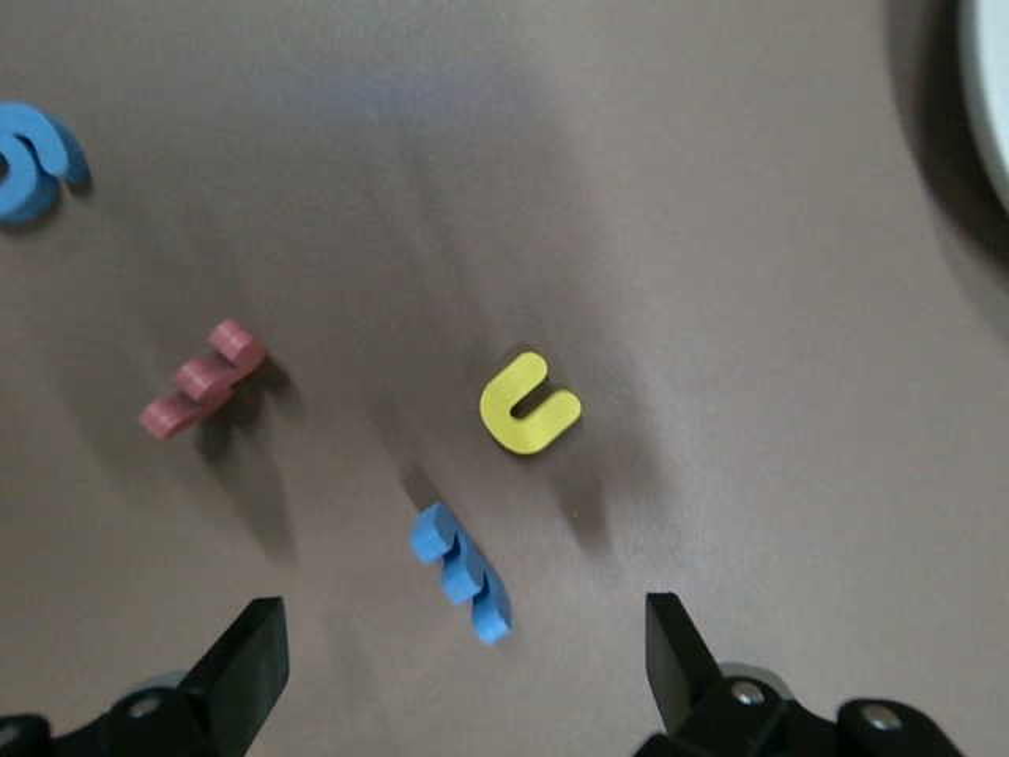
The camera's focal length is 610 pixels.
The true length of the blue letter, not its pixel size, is 3.9 cm.
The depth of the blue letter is 15.8 cm.
